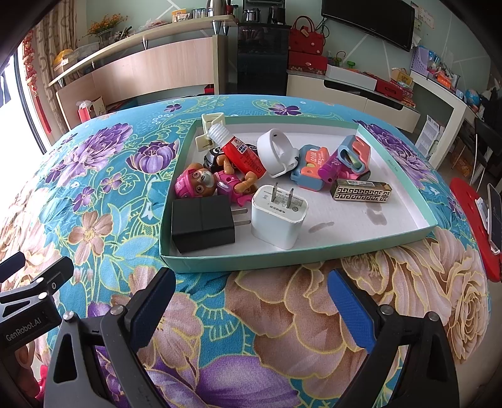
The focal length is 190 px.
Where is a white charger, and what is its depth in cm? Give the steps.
Pixel: (277, 216)
Edges: (251, 204), (302, 224)
Size in pixels = sqrt((302 - 251)^2 + (224 - 204)^2) = 55 px
Actual size: about 4.0 cm
Depth = focal length * actual size / size in pixels = 190 * 4.0 / 55 = 13.8 cm
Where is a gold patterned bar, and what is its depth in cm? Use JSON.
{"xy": [360, 193], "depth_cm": 18.7}
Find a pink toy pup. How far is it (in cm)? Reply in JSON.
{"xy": [200, 184], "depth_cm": 17.3}
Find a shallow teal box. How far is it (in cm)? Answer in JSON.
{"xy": [237, 262], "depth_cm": 13.7}
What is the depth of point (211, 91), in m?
1.235
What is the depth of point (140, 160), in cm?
24.9
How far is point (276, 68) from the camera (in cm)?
95.4
